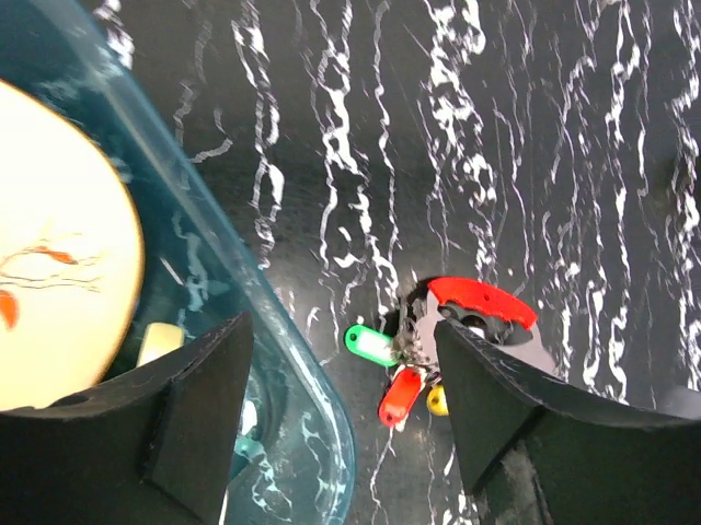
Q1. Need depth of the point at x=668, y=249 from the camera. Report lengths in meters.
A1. 0.485 m.

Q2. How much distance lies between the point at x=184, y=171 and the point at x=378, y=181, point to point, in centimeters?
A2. 16.9 cm.

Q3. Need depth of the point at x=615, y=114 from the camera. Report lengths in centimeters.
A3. 44.8 cm.

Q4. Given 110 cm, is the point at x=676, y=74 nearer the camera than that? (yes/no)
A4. Yes.

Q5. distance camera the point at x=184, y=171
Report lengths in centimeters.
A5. 20.6 cm.

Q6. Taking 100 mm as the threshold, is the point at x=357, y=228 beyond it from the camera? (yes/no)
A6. Yes.

